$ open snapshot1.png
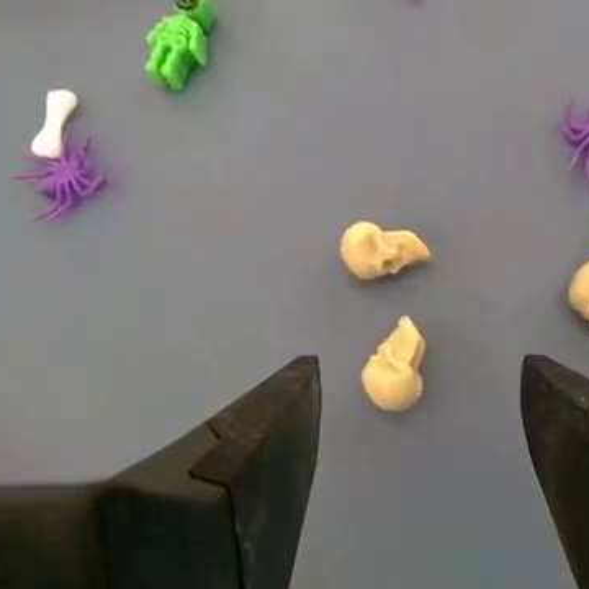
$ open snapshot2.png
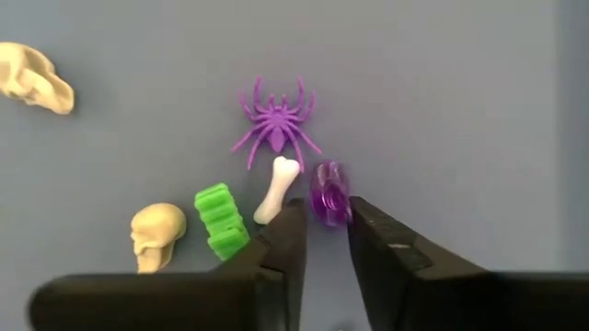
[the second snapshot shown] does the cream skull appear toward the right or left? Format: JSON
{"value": "left"}
